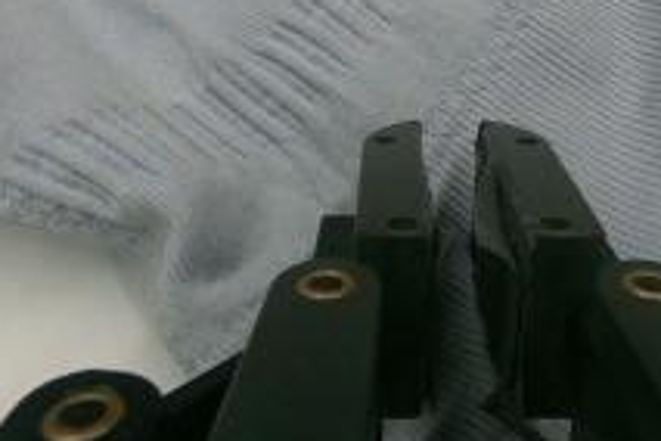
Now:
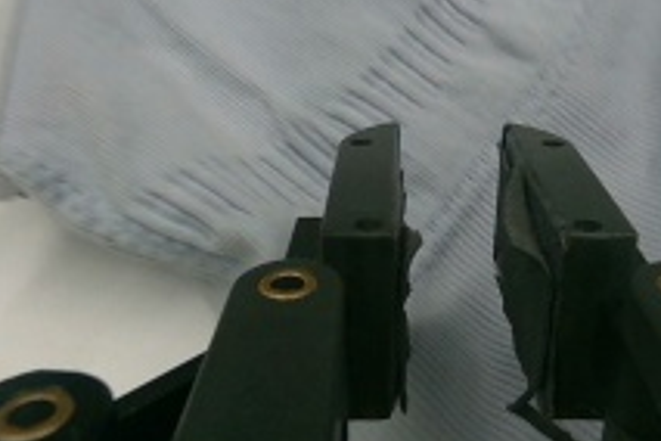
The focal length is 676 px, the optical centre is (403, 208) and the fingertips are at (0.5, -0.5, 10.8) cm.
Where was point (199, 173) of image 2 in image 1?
[94, 124]
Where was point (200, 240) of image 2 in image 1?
[96, 207]
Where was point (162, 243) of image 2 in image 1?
[51, 211]
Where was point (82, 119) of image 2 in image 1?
out of view
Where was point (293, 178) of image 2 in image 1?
[216, 130]
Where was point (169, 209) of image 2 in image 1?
[56, 169]
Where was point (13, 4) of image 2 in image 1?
out of view
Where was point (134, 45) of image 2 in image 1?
out of view
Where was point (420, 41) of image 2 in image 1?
out of view
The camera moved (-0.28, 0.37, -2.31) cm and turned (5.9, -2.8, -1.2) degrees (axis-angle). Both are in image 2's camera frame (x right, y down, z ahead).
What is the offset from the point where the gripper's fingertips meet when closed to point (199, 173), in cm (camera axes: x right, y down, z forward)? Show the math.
In image 1: (94, 124)
Lens distortion: small
With the camera's turn undone = (94, 124) rotated by (-5.9, 2.8, 1.2) degrees = (136, 189)
Parallax in x = 136 - 199 = -63 px
Pixels from centre = 136 - 403 = -267 px
Depth = (focal length * move right - pixels from centre * move ahead) / parallax = (676 * (-0.28) - (-267) * (-2.31)) / (-63) = (-189.28 - 616.77) / (-63) = -806.05 / (-63) = 12.8 cm
Right of the camera = (x - centre x) * depth / focal length = (199 - 403) * 12.8 / 676 = -3.9 cm
Down from the camera = (y - centre y) * depth / focal length = (173 - 208) * 12.8 / 676 = -0.7 cm
From the fingertips = (right, down, depth) - fingertips = (-3.9, -0.7, 12.8) - (0.5, -0.5, 10.8) = (-4.4, -0.2, 2.0) cm
Between the fingers? no
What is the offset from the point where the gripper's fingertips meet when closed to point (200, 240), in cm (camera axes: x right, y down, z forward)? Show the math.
In image 1: (96, 207)
Lens distortion: small
With the camera's turn undone = (96, 207) rotated by (-5.9, 2.8, 1.2) degrees = (133, 270)
Parallax in x = 133 - 200 = -67 px
Pixels from centre = 133 - 403 = -270 px
Depth = (focal length * move right - pixels from centre * move ahead) / parallax = (676 * (-0.28) - (-270) * (-2.31)) / (-67) = (-189.28 - 623.7) / (-67) = -812.98 / (-67) = 12.1 cm
Right of the camera = (x - centre x) * depth / focal length = (200 - 403) * 12.1 / 676 = -3.6 cm
Down from the camera = (y - centre y) * depth / focal length = (240 - 208) * 12.1 / 676 = 0.6 cm
From the fingertips = (right, down, depth) - fingertips = (-3.6, 0.6, 12.1) - (0.5, -0.5, 10.8) = (-4.1, 1.1, 1.3) cm
Between the fingers? maybe
